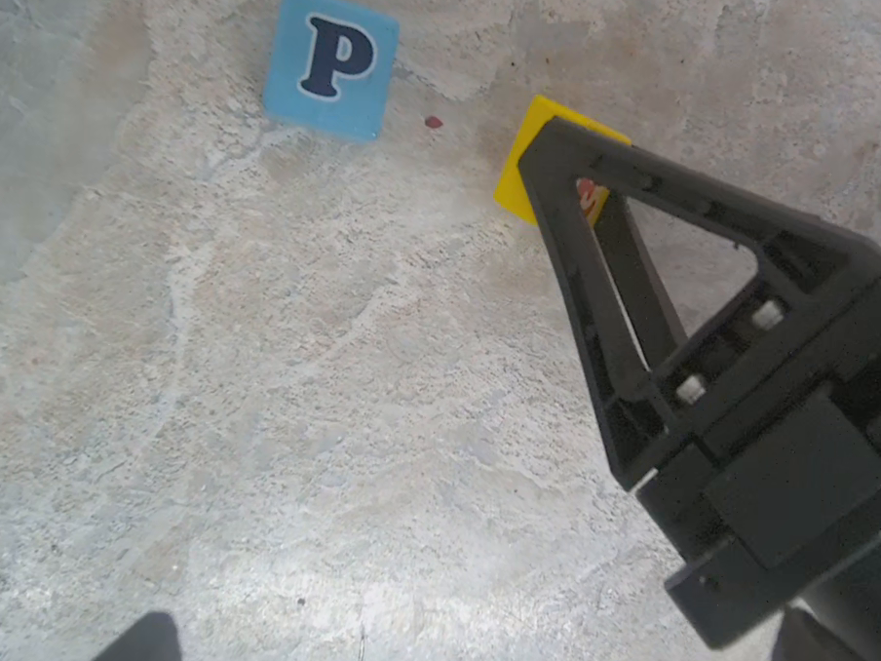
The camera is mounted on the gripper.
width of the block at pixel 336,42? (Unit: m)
0.028 meters.
